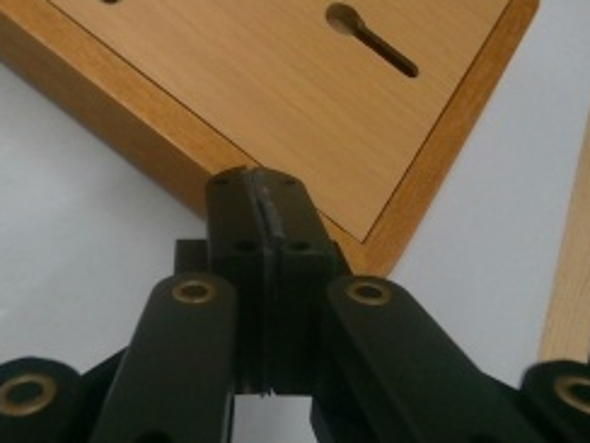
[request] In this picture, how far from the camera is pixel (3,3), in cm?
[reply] 11 cm
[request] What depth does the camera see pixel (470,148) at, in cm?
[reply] 17 cm
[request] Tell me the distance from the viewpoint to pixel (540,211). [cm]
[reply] 17 cm
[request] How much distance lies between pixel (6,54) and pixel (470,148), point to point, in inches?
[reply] 5 in
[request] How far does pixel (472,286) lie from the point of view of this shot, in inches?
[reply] 6 in
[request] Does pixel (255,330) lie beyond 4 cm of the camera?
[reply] yes
